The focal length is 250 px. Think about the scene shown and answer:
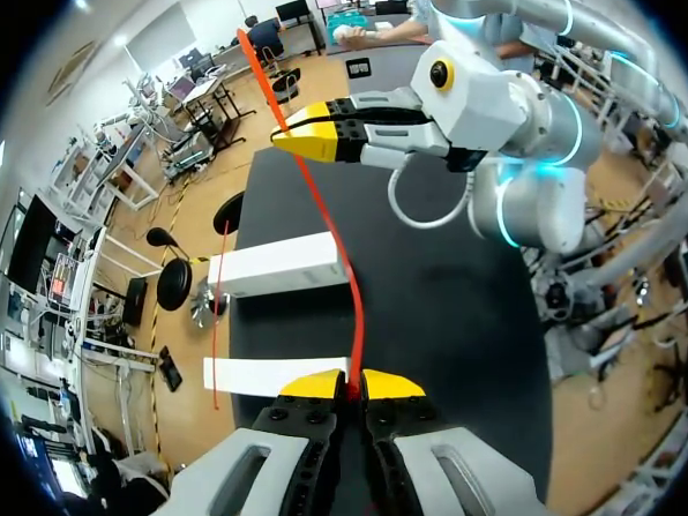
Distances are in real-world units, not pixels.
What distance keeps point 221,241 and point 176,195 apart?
3.827 ft

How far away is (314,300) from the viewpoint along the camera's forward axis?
19.86 inches

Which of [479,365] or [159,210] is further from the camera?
[159,210]

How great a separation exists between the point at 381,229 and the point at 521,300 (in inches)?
13.77

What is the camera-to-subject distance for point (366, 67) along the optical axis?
127.1cm

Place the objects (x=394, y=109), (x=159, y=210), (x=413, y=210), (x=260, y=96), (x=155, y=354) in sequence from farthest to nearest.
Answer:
1. (x=260, y=96)
2. (x=159, y=210)
3. (x=155, y=354)
4. (x=413, y=210)
5. (x=394, y=109)

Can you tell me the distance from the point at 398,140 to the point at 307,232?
442 millimetres

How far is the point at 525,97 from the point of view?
13.6 cm

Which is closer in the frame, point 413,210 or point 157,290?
point 413,210

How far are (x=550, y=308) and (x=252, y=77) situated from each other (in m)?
4.984

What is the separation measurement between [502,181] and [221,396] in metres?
1.663

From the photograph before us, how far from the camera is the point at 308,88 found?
2.485 m

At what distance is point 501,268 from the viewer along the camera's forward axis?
0.445 m

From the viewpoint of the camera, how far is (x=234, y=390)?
13.61 inches

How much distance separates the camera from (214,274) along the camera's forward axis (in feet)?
1.492

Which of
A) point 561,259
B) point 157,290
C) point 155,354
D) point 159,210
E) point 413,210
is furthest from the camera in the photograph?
point 159,210

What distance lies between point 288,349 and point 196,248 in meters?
1.697

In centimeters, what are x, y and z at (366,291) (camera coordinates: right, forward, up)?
(4.5, 49.1, -6.8)

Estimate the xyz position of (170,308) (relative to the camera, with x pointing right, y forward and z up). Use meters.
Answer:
(-0.994, 1.116, -0.277)

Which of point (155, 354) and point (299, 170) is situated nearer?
point (299, 170)

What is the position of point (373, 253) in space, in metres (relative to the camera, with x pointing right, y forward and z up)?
(0.063, 0.523, 0.010)

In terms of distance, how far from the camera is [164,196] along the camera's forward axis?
224.7cm

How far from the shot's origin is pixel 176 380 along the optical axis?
1.284 m
